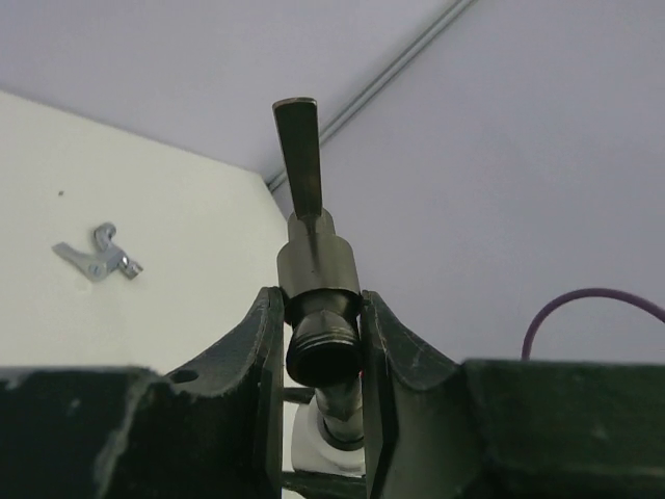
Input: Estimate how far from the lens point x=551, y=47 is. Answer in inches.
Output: 30.7
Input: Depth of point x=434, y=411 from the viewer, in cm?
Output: 4.6
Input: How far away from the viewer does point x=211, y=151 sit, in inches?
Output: 34.7
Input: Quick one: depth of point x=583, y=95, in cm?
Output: 74.8
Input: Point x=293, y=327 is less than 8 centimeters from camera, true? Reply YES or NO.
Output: NO
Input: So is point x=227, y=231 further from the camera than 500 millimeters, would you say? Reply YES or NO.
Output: YES
